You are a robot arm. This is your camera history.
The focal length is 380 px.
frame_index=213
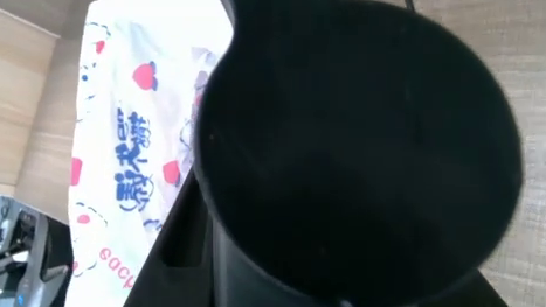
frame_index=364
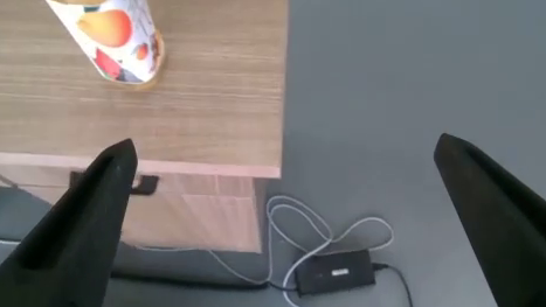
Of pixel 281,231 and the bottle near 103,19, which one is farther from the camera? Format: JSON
{"estimate": "pixel 281,231"}
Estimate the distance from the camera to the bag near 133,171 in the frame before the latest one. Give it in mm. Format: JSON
{"estimate_mm": 380}
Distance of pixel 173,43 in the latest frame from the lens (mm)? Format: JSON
{"estimate_mm": 407}
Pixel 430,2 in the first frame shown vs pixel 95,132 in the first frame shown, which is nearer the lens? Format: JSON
{"estimate": "pixel 430,2 in the first frame shown"}
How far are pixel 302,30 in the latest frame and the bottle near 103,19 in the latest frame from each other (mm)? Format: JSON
{"estimate_mm": 1145}
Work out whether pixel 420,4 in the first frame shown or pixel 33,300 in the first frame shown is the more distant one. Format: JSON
{"estimate": "pixel 33,300 in the first frame shown"}
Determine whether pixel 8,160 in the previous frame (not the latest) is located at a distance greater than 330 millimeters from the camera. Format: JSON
{"estimate": true}
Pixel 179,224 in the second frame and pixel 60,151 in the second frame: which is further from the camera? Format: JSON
{"estimate": "pixel 179,224 in the second frame"}
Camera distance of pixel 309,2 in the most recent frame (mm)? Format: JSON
{"estimate_mm": 1408}
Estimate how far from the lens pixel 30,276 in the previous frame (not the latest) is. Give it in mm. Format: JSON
{"estimate_mm": 1621}
